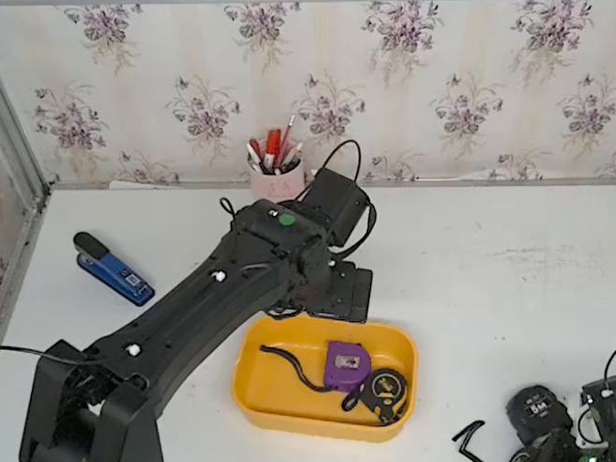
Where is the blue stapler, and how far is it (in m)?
(99, 262), 1.077 m
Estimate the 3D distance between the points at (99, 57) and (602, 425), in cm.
88.4
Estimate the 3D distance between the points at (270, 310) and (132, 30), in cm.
52.7
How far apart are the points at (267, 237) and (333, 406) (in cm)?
41.0
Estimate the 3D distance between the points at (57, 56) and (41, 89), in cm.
7.2
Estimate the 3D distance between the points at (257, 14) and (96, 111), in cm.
33.2
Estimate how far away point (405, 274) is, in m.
1.098
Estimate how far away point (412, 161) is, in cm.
124.4
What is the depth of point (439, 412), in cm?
95.6
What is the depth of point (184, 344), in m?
0.523
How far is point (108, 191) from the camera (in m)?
1.247
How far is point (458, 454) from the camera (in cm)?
90.9
